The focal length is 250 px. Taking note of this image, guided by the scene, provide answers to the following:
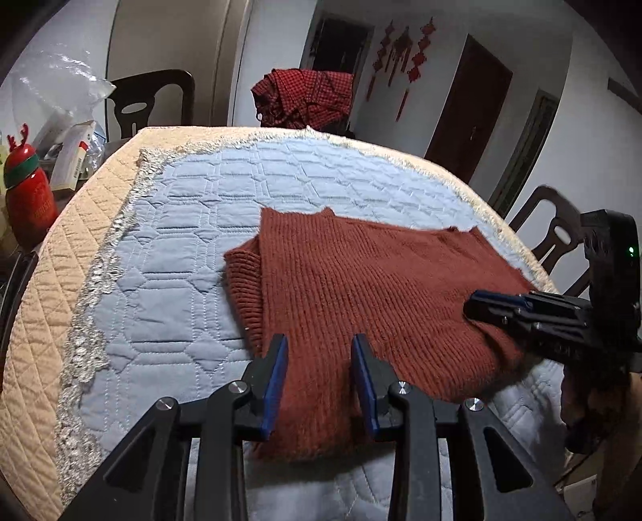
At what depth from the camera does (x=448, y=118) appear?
72.14 inches

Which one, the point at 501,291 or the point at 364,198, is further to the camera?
the point at 364,198

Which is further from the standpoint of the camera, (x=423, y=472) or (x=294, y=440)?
(x=294, y=440)

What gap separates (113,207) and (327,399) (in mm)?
311

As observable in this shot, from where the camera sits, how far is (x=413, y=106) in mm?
1966

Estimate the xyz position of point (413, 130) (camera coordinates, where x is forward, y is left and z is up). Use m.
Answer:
(2.095, -0.995, 1.510)

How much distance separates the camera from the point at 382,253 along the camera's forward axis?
0.714 feet

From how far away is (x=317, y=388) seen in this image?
0.12 metres

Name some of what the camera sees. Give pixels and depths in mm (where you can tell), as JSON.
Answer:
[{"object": "rust-brown knitted sweater", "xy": [361, 289], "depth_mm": 173}, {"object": "folded ribbed sleeve", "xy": [245, 293], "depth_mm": 154}, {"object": "red checked cloth", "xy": [305, 96], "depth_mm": 889}, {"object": "red bottle", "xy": [28, 200]}]

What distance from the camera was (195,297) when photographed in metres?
0.16

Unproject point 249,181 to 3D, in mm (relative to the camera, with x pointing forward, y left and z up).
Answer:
(293, 86, 122)

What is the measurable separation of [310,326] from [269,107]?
1.09 meters

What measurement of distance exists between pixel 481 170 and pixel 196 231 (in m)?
3.20

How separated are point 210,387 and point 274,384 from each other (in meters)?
0.06

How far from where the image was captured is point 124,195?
0.24 metres

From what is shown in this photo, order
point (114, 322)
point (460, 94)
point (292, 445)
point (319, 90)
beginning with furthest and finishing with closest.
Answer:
1. point (460, 94)
2. point (319, 90)
3. point (114, 322)
4. point (292, 445)

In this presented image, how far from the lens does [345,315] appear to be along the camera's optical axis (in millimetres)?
154

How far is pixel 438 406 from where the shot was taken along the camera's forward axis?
0.07m
